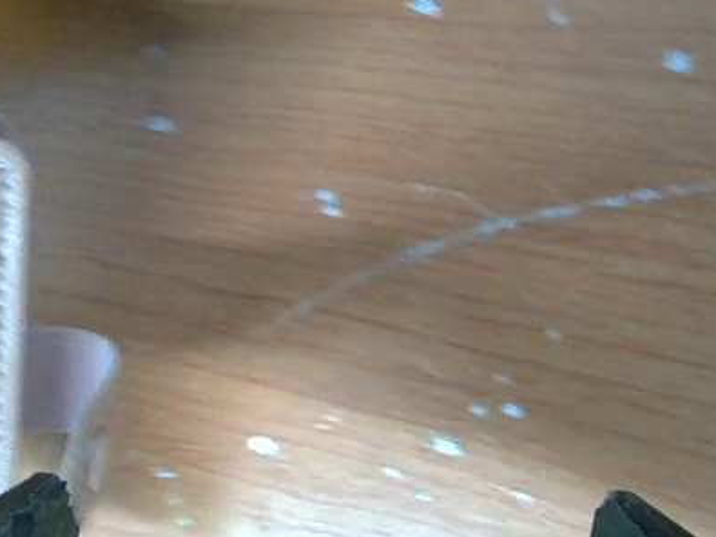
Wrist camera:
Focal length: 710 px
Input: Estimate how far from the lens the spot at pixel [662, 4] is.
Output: 5.4 inches
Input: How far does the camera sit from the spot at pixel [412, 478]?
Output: 5.8 inches
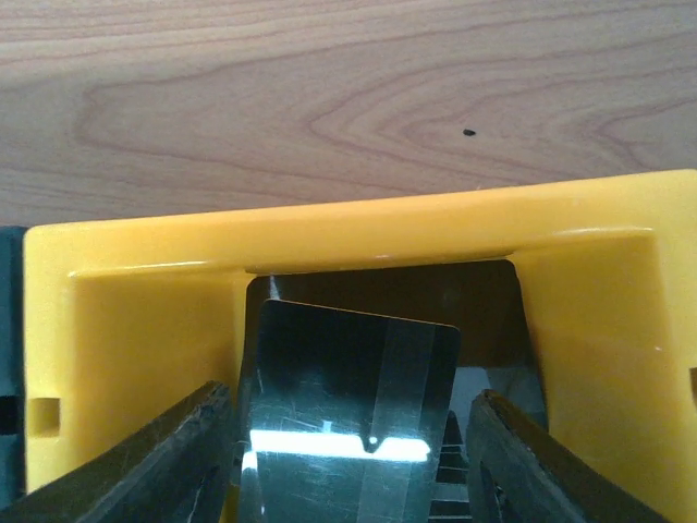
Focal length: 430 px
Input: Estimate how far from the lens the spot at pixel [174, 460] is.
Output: 2.6 inches
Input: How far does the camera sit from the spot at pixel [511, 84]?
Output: 5.9 inches
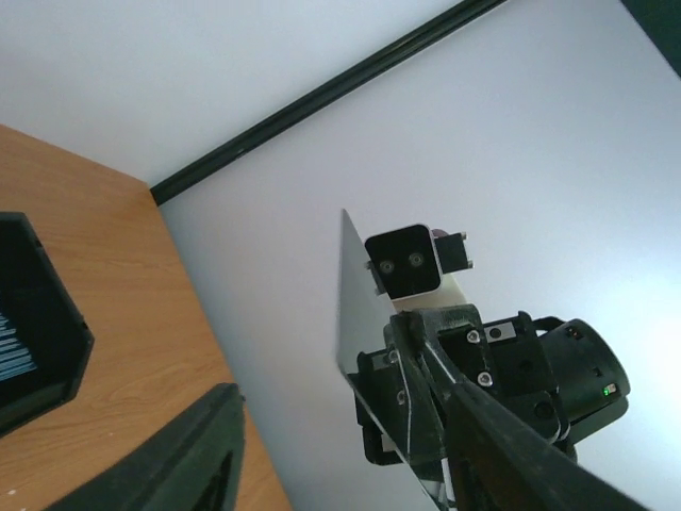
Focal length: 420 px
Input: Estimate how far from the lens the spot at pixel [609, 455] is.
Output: 27.0 inches
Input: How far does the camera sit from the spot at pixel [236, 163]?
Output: 33.9 inches
